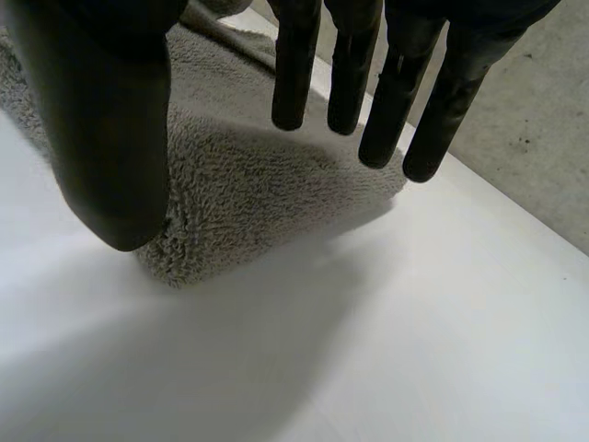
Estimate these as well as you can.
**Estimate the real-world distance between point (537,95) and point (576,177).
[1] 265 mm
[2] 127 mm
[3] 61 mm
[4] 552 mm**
[2] 127 mm

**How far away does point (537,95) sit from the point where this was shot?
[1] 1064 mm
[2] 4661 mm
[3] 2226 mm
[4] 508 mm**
[4] 508 mm

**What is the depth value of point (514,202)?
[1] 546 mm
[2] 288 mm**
[1] 546 mm

